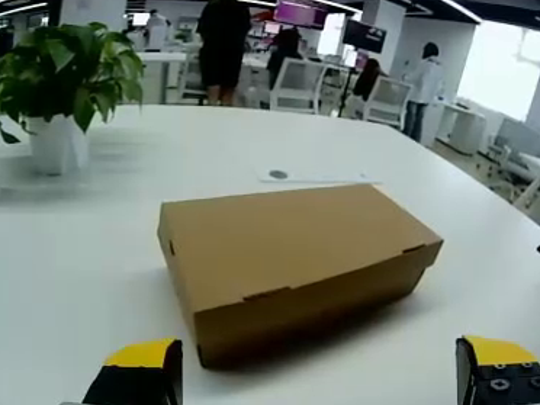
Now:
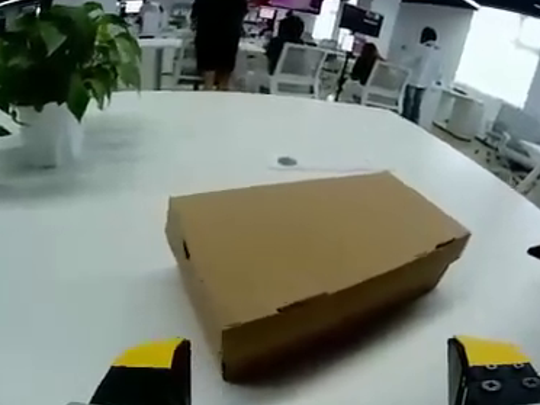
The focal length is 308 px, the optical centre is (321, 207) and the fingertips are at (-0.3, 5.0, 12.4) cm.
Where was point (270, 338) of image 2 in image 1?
[243, 327]
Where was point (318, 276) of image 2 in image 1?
[286, 272]
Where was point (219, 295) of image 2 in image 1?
[196, 286]
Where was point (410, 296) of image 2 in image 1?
[386, 298]
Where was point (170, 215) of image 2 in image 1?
[162, 219]
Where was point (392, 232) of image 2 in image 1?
[363, 237]
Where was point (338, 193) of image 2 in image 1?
[315, 202]
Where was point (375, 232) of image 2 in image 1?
[345, 237]
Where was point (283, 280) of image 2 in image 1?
[253, 275]
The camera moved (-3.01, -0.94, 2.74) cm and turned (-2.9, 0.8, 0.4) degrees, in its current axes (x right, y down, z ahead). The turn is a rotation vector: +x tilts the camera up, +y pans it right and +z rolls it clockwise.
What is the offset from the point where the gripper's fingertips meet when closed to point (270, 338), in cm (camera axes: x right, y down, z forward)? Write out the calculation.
In image 1: (243, 327)
Lens distortion: too large to triangulate
Depth by eye ≈ 20.8 cm
Right of the camera ≈ -3.7 cm
Down from the camera ≈ 9.6 cm
From the fingertips = (right, down, depth) - fingertips = (-3.7, 9.6, 20.8) - (-0.3, 5.0, 12.4) = (-3.4, 4.6, 8.4) cm
Between the fingers? no
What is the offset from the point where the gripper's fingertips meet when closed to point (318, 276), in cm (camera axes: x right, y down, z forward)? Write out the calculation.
In image 1: (286, 272)
Lens distortion: small
Without the rotation = (286, 272) rotated by (2.9, -0.8, -0.4) degrees = (282, 256)
Shift in x = 282 - 318 = -36 px
Pixels from centre = 282 - 321 = -39 px
Depth = (focal length × move right - pixels from centre × move ahead) / shift = (308 × (-3.01) - (-39) × 2.74) / (-36) = (-927.08 - (-106.86)) / (-36) = -820.22 / (-36) = 22.8 cm
Right of the camera = (x - centre x) × depth / focal length = (318 - 321) × 22.8 / 308 = -0.2 cm
Down from the camera = (y - centre y) × depth / focal length = (276 - 207) × 22.8 / 308 = 5.1 cm
From the fingertips = (right, down, depth) - fingertips = (-0.2, 5.1, 22.8) - (-0.3, 5.0, 12.4) = (0.1, 0.1, 10.4) cm
Between the fingers? no
